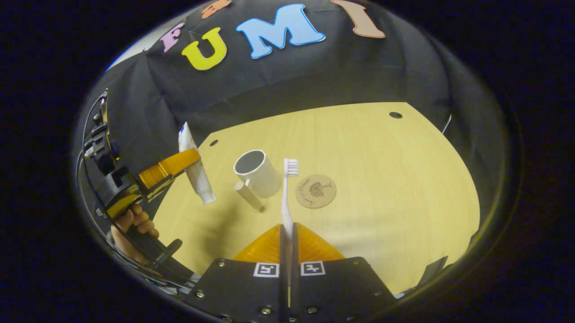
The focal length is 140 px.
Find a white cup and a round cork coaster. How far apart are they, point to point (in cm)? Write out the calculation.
White cup: pixel (260, 185), depth ≈ 26.5 cm
Round cork coaster: pixel (316, 189), depth ≈ 27.2 cm
Difference in the image plane ≈ 10.7 cm
Depth difference = 27.2 − 26.5 = 0.7 cm
Total distance = √(difference in the image plane² + depth difference²) = √(10.7² + 0.7²) = 10.7 cm
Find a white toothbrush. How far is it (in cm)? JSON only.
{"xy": [290, 163], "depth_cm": 17.1}
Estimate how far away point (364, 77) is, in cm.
42.6
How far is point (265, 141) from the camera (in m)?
0.48
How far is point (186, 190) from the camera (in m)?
0.42
